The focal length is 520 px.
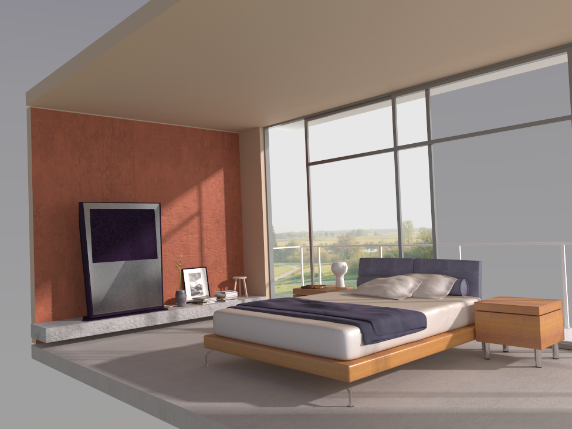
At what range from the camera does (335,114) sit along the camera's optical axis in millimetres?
7822

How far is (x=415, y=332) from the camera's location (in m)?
4.57

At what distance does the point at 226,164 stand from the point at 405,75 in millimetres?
3845

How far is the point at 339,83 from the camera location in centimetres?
646

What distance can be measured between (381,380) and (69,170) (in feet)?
16.9

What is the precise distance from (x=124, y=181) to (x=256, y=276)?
2.74 metres

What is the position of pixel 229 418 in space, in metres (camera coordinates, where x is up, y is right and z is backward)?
(-1.48, -0.41, -3.77)

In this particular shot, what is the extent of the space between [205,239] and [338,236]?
57.9 feet

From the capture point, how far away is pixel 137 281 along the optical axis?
7371mm

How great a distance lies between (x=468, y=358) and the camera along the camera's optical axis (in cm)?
521

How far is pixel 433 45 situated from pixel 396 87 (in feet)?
4.98

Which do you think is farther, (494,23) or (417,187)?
(417,187)

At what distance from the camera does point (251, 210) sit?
907 centimetres

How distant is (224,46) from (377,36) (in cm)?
147

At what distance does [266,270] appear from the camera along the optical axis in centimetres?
883

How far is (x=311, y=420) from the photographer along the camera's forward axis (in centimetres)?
366

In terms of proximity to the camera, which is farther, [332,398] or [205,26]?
[205,26]

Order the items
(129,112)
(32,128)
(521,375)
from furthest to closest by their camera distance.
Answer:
1. (129,112)
2. (32,128)
3. (521,375)

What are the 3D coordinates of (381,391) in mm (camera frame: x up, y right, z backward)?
(-1447, 781, -4248)

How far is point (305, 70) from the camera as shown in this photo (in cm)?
589

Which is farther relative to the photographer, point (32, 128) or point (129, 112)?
point (129, 112)

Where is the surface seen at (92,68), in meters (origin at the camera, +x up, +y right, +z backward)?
(1.55, -2.06, -5.54)

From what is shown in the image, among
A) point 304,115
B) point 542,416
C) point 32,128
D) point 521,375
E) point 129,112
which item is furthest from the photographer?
point 304,115
